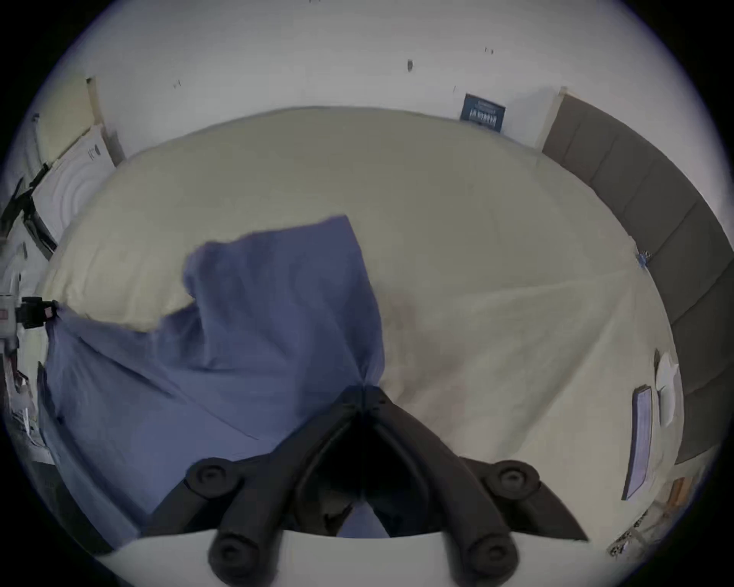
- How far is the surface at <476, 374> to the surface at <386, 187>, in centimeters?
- about 21.8 centimeters
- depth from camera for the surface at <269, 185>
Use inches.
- about 9.3 inches
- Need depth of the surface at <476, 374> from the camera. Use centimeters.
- about 13.7 centimeters
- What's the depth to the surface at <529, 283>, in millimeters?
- about 175 millimeters
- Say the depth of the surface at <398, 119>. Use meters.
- about 0.469 meters
